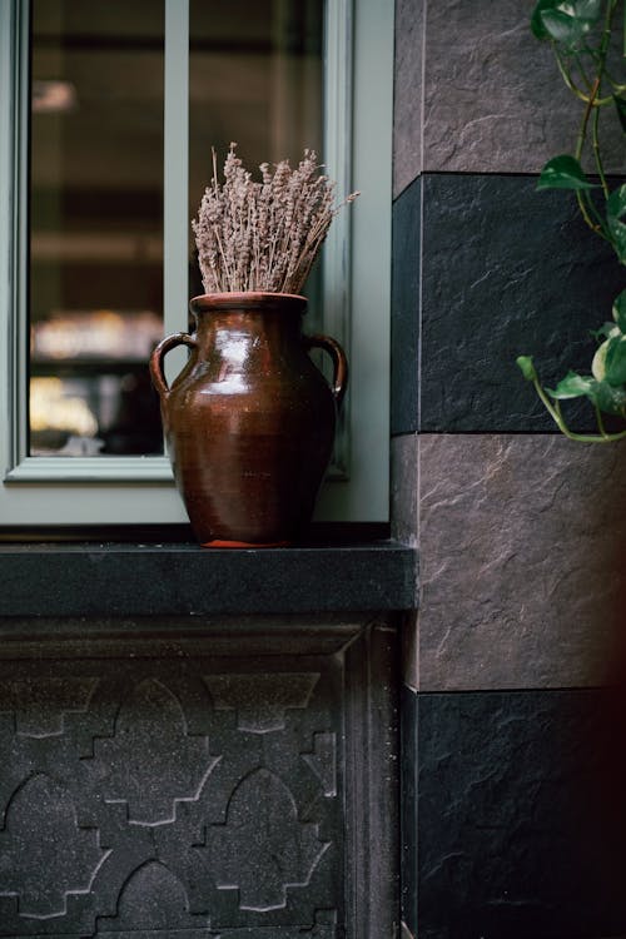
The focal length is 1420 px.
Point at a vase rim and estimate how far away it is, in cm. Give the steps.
Position in the image: (246, 299)
Edges: (189, 302), (306, 298)
Size in pixels = sqrt((306 - 189)**2 + (302 - 298)**2) = 117 px
Real size ~ 14.0 cm
Distance = focal length * real size / size in pixels = 1420 * 14.0 / 117 = 169.9 cm
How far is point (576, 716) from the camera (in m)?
1.695
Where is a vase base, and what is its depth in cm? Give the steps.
Position in the image: (243, 543)
Edges: (200, 545), (289, 543)
Size in pixels = sqrt((289 - 200)**2 + (545 - 543)**2) = 89 px
Real size ~ 10.7 cm
Distance = focal length * real size / size in pixels = 1420 * 10.7 / 89 = 170.7 cm
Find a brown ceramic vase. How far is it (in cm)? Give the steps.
Position in the image: (248, 417)
Edges: (248, 545), (251, 292)
Size in pixels = sqrt((251 - 248)**2 + (545 - 292)**2) = 253 px
Real size ~ 30.2 cm
Distance = focal length * real size / size in pixels = 1420 * 30.2 / 253 = 169.5 cm
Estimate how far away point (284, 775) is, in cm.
178.7
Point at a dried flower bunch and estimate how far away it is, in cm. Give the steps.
Position in the image: (263, 225)
Edges: (202, 278), (324, 175)
Size in pixels = sqrt((324 - 202)**2 + (278 - 175)**2) = 160 px
Real size ~ 19.4 cm
Distance = focal length * real size / size in pixels = 1420 * 19.4 / 160 = 172.2 cm
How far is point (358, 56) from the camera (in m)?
1.832
